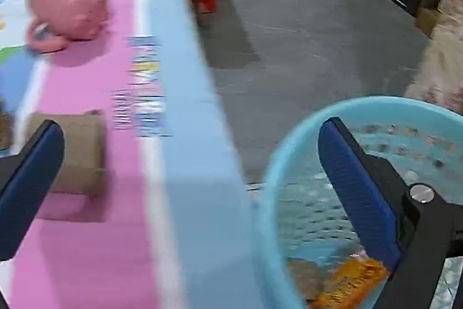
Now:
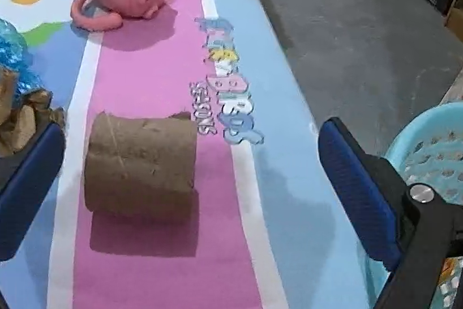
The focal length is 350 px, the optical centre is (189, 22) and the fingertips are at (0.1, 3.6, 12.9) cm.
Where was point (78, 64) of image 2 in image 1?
[29, 79]
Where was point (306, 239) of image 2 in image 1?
[203, 211]
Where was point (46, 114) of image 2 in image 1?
[0, 116]
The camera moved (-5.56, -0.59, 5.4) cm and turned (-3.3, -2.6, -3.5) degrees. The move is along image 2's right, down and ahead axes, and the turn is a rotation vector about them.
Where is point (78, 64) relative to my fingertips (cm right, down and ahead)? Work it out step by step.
Match in image 1: (29, 79)
Lens distortion: too large to triangulate
Estimated depth ≈ 26.9 cm
Right of the camera ≈ -8.9 cm
Down from the camera ≈ 3.3 cm
From the fingertips = (right, down, depth) − fingertips = (-8.9, 3.3, 26.9) − (0.1, 3.6, 12.9) = (-9.0, -0.3, 14.0) cm
Is that point where the fingertips would close? no
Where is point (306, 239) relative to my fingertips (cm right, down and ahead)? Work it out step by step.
Match in image 1: (203, 211)
Lens distortion: too large to triangulate
Estimated depth ≈ 15.9 cm
Right of the camera ≈ 6.5 cm
Down from the camera ≈ 12.0 cm
From the fingertips = (right, down, depth) − fingertips = (6.5, 12.0, 15.9) − (0.1, 3.6, 12.9) = (6.4, 8.4, 3.0) cm
Is that point where the fingertips would close? no
